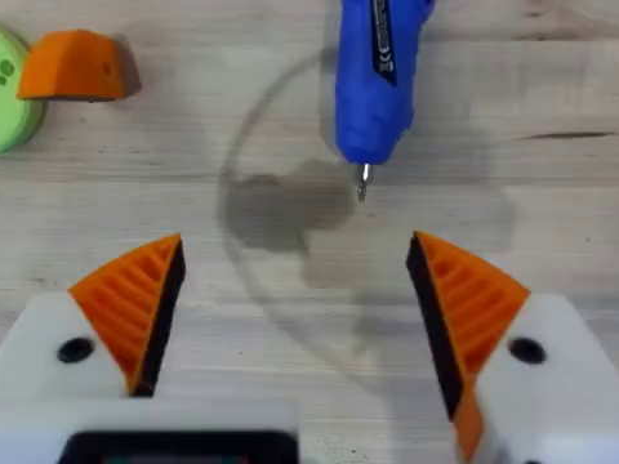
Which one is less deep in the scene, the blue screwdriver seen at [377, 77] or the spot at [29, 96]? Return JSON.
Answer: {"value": "spot at [29, 96]"}
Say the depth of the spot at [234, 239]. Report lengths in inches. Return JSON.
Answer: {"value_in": 13.3}
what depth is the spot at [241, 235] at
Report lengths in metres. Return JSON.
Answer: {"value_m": 0.337}
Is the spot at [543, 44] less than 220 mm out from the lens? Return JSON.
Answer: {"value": false}
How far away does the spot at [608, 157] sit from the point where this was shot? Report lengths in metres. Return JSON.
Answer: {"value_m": 0.318}
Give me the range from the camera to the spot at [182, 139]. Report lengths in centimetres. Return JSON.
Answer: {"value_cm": 32.1}
